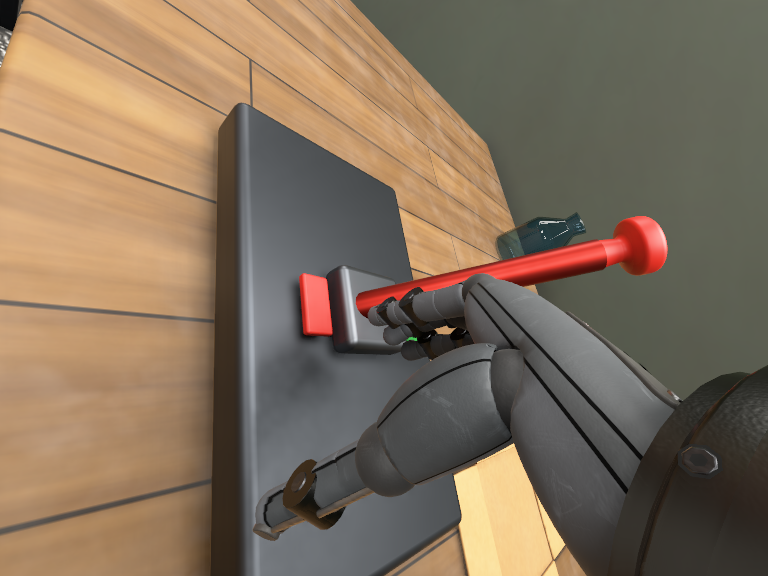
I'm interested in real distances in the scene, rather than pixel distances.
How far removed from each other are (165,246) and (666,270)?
804 mm

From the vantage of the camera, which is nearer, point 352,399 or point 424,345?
point 424,345

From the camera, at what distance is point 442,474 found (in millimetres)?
82

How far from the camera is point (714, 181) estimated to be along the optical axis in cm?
62.4

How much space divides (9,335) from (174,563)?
5.01 inches

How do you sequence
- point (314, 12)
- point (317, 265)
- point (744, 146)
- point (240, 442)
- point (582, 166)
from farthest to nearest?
point (582, 166) → point (744, 146) → point (314, 12) → point (317, 265) → point (240, 442)

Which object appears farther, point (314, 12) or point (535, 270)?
point (314, 12)

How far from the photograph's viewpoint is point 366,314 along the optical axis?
0.743 ft

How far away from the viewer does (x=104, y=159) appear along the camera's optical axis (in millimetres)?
201

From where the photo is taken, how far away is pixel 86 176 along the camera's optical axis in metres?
0.191

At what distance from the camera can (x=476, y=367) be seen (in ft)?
0.253

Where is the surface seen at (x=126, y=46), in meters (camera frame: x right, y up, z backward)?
(-0.180, 0.169, -0.238)

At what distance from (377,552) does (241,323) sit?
15.4 centimetres

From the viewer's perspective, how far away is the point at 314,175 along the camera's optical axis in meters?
0.277

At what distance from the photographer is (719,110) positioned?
63.5 centimetres

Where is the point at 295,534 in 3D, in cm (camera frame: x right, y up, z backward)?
(-4.3, -12.1, -16.7)

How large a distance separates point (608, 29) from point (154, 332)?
42.73 inches

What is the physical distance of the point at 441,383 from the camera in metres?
0.079

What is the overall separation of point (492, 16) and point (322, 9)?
79.1 centimetres

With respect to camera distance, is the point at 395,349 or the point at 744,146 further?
the point at 744,146

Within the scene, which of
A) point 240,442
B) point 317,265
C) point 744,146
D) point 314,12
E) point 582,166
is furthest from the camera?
point 582,166

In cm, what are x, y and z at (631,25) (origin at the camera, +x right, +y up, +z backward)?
(55.3, 58.7, -76.0)

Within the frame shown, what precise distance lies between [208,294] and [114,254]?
53 millimetres
